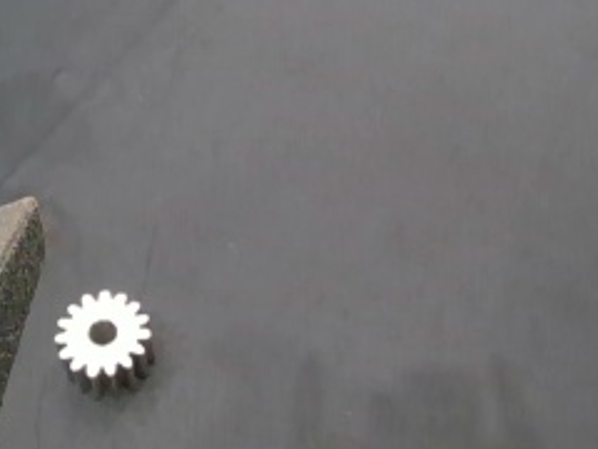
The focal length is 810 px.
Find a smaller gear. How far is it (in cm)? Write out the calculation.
Location: (108, 355)
Opposite edges: (60, 349), (151, 334)
Span in pixels = √((151 - 60)² + (349 - 334)²) = 92 px
Physical span ≈ 4.9 cm
Distance from the camera = focal length · physical span / span in pixels = 810 · 4.9 / 92 = 43.1 cm
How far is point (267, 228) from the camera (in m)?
0.51
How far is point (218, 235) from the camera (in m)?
0.51
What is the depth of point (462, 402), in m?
0.46
